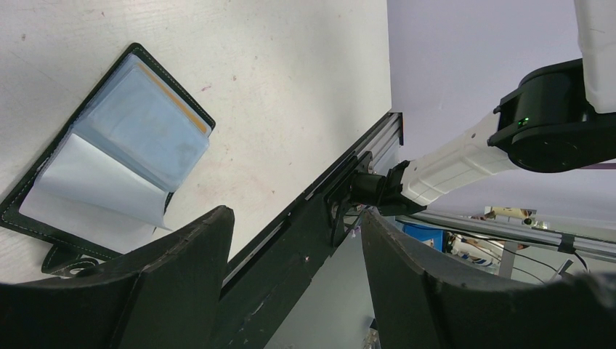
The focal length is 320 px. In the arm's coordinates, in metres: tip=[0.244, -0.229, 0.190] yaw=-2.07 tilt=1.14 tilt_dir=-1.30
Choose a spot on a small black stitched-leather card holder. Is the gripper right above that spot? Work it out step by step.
Small black stitched-leather card holder: at (86, 201)
Spot straight below the gripper: (109, 174)
Error right in the image ~ -0.017 m
Error up in the image ~ -0.019 m
Image right, in the arm's axes = (cos(yaw), sin(yaw)) = (cos(-2.07), sin(-2.07)) = (-0.479, -0.878)
Image up, in the arm's axes = (-sin(yaw), cos(yaw)) = (0.878, -0.479)
Move = error right * image right + error up * image up = -0.017 * (-0.479, -0.878) + (-0.019) * (0.878, -0.479) = (-0.009, 0.024) m
Goal = tip + move = (0.244, -0.229) + (-0.009, 0.024) = (0.235, -0.205) m
Distance to move = sqrt((-0.009)**2 + 0.024**2) = 0.026 m
Lined up (within 0.02 m)? 0.026 >= 0.02, so no
